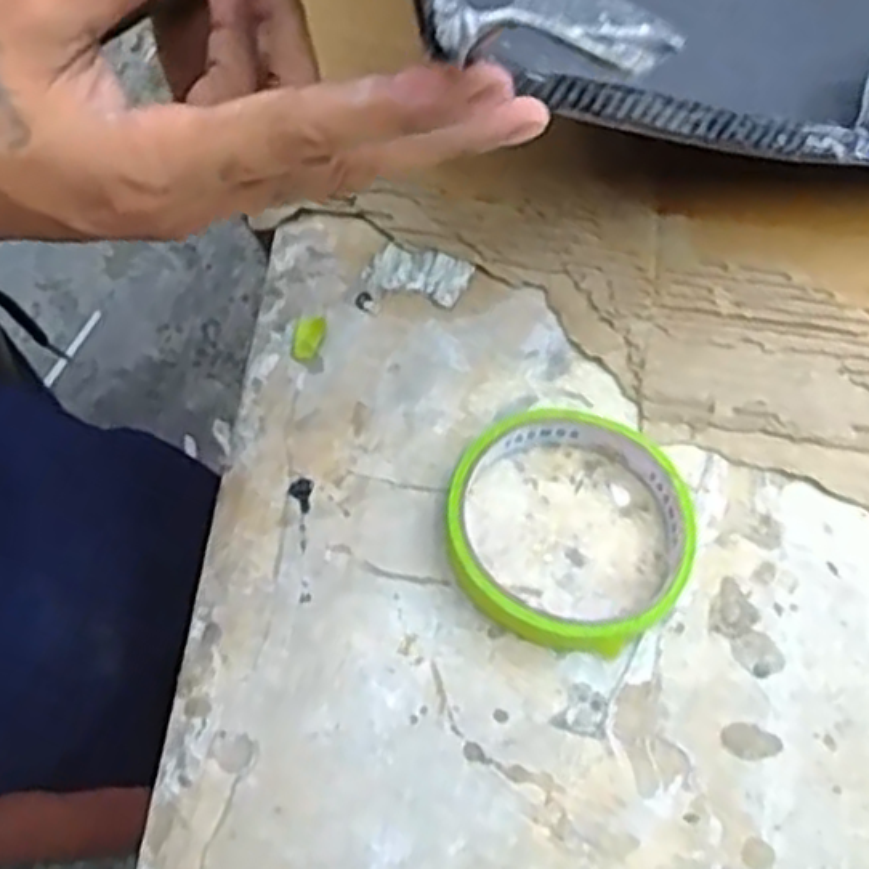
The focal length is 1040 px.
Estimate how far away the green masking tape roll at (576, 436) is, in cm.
37.7
